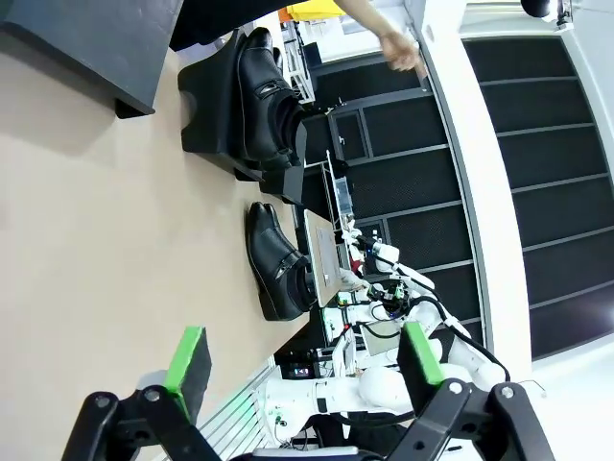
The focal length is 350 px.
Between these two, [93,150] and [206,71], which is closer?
[93,150]

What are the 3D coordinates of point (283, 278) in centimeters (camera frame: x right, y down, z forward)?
(-4.8, 8.9, 73.4)

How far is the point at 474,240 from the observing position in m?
4.28

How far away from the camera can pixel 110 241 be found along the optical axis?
33.6 centimetres

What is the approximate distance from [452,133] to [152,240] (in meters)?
4.67

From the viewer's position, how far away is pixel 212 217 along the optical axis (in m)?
0.60

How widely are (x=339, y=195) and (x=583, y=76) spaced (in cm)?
429.3

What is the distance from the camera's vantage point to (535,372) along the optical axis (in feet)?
12.26

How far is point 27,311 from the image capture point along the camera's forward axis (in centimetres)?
21.1

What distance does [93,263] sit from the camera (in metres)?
0.30

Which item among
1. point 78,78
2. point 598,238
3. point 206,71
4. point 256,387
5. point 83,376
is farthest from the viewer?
point 598,238

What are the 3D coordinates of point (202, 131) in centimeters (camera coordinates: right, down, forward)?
(-16.7, -16.9, 52.8)

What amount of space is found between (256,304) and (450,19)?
193.39 inches

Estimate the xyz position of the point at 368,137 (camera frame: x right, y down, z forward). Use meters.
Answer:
(0.922, -1.443, 4.940)

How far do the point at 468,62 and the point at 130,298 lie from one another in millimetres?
5197

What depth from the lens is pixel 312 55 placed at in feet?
13.86

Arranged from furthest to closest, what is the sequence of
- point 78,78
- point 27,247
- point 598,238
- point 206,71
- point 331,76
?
point 331,76, point 598,238, point 206,71, point 78,78, point 27,247

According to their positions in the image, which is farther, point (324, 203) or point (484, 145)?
point (324, 203)

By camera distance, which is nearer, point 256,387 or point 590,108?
point 256,387

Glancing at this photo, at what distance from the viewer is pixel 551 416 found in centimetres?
300.4

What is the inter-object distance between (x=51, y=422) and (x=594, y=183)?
219.88 inches

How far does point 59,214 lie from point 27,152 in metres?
0.07

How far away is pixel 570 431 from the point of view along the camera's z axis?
268.9 cm
